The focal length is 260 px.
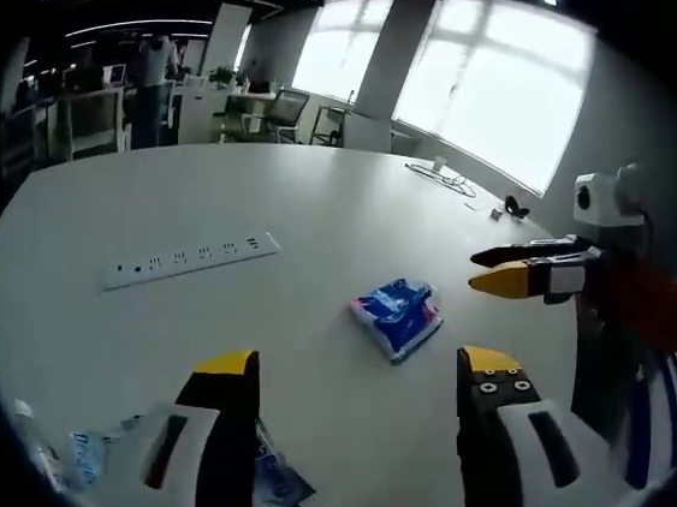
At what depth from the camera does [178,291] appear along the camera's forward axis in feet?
0.930

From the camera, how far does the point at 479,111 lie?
1.740 meters

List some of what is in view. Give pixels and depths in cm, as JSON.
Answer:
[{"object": "table", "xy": [328, 208], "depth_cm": 57.9}, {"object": "power strip", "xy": [190, 258], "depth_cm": 33.3}, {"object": "blue tissue packet", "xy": [397, 317], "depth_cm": 32.2}]

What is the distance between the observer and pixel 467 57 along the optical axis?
5.301 feet

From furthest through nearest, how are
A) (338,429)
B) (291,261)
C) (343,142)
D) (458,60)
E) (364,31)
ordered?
1. (364,31)
2. (458,60)
3. (343,142)
4. (291,261)
5. (338,429)

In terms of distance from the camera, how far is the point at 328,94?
308.1 centimetres

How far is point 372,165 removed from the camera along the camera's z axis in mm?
1016

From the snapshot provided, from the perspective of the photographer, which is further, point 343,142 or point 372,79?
point 372,79

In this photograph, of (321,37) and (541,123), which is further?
(321,37)

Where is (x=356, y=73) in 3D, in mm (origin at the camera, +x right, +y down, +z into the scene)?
(188, -2293, 2654)

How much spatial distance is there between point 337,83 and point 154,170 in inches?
127.74

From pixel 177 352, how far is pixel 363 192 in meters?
0.631

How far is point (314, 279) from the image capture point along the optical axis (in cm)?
38.1

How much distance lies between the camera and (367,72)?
8.063ft

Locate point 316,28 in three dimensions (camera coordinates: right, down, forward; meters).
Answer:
(-0.452, -3.669, 2.924)

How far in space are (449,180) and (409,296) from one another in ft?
3.639

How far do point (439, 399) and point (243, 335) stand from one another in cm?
24.8

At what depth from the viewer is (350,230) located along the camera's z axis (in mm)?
528
